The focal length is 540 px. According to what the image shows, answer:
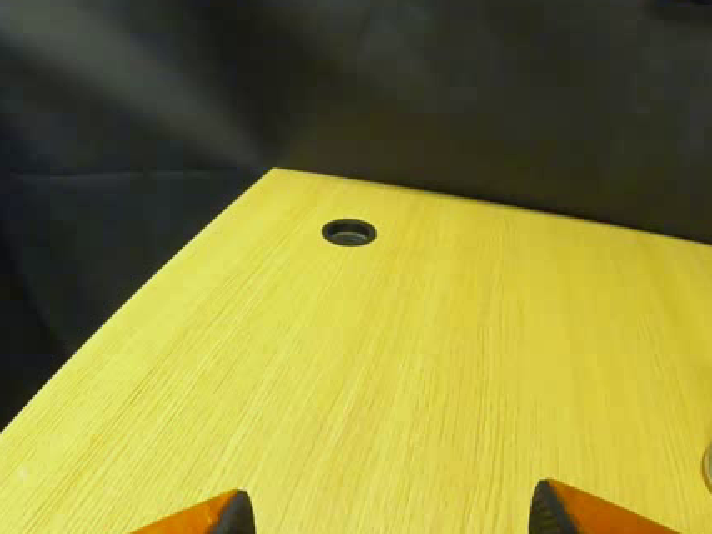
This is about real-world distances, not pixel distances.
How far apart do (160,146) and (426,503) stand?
1.711ft

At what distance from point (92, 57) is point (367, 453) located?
545 mm

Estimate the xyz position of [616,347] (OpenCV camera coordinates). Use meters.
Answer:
(0.225, 0.080, 0.419)

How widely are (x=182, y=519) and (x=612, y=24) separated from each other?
22.84 inches

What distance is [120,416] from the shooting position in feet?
1.05

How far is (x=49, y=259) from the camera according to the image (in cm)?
65.4

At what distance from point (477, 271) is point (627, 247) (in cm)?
21.1

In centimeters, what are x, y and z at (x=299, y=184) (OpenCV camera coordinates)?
(-7.1, -11.6, 65.3)

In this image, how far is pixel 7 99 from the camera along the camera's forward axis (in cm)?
51.7

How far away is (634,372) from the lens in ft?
1.29

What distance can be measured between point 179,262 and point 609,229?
0.50 metres

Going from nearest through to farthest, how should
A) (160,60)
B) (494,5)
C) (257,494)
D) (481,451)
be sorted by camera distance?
(257,494)
(481,451)
(494,5)
(160,60)

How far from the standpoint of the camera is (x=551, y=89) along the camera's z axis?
1.690ft

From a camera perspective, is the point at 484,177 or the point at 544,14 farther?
the point at 484,177

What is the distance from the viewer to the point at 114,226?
0.64m

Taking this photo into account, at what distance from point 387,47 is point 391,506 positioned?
0.48 metres

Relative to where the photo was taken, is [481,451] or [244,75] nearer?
[481,451]

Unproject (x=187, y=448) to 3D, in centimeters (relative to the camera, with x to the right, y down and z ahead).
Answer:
(-10.7, 12.8, 30.5)

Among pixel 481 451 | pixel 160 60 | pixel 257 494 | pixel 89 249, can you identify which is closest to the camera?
pixel 257 494

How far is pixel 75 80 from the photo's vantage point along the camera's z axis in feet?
1.72

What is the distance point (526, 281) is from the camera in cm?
50.5

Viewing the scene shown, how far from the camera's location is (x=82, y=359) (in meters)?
0.36

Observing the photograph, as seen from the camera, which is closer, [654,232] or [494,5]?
[494,5]
